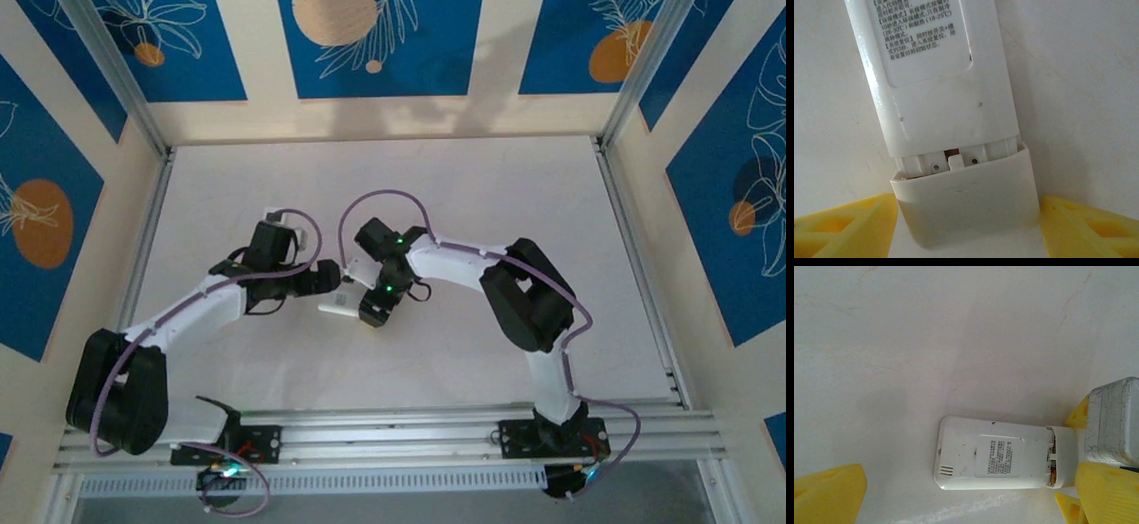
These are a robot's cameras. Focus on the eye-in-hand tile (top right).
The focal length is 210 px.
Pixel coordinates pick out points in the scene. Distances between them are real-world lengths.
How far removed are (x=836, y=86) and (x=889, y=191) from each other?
56mm

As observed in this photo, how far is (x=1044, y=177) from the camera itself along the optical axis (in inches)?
3.58

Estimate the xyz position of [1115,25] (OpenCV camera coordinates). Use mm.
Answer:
(55, -38, 76)

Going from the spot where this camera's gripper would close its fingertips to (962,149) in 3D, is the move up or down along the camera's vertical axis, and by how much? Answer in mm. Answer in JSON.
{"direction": "up", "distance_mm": 26}

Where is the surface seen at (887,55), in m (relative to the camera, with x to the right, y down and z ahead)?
(-0.027, -0.026, 0.073)

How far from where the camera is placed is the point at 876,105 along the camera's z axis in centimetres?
8.1

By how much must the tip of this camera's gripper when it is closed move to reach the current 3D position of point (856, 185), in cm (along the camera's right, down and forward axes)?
(-5.7, -0.5, 1.3)

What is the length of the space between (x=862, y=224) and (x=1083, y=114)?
89 millimetres

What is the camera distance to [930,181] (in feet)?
0.25

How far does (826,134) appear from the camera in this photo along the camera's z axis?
10.4 cm

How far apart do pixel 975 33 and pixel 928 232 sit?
0.07 meters

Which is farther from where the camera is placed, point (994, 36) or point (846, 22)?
point (846, 22)

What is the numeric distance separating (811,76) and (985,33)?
86 mm

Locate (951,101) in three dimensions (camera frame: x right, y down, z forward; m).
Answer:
(-0.005, -0.010, 0.073)

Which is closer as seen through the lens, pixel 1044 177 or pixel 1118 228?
pixel 1118 228

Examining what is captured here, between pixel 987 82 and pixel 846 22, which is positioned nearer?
pixel 987 82

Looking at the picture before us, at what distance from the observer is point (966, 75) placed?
71mm

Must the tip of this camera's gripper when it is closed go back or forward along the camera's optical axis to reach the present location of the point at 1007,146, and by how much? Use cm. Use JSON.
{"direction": "back", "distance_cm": 1.8}

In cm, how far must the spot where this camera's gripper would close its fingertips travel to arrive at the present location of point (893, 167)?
4.0

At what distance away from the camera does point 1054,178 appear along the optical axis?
3.56 inches

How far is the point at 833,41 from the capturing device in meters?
0.09

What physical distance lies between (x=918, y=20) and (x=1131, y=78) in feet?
0.26

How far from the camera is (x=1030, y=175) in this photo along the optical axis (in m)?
0.08

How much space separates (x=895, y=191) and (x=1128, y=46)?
103mm

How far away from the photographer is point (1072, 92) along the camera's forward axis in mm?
83
